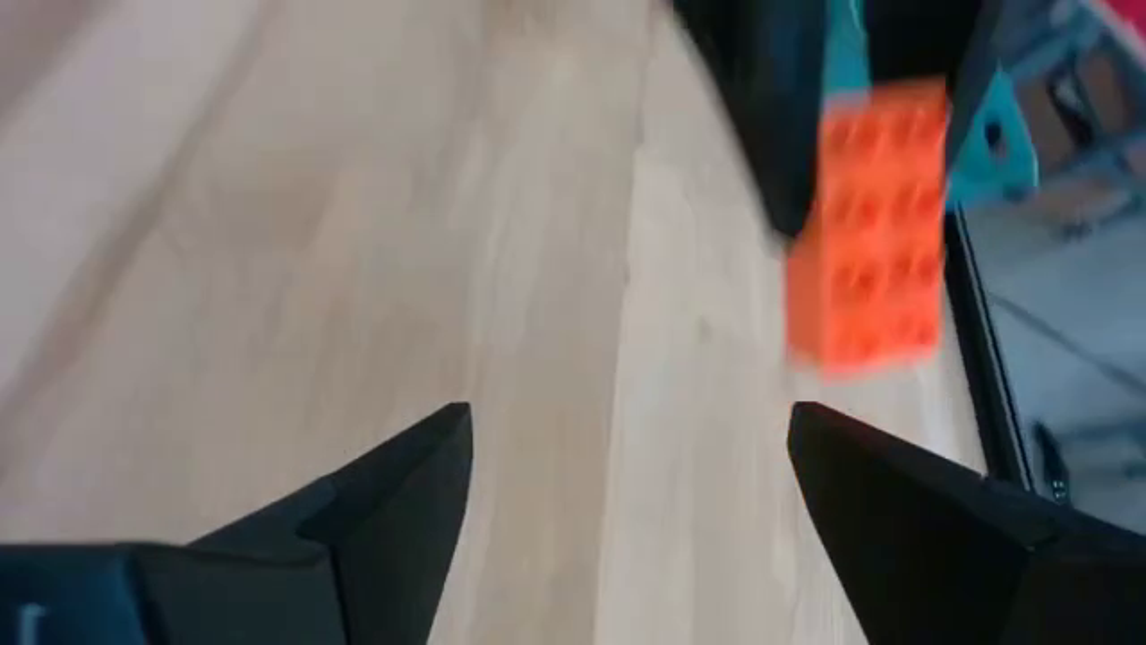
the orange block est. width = 1 inch
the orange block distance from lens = 5 inches
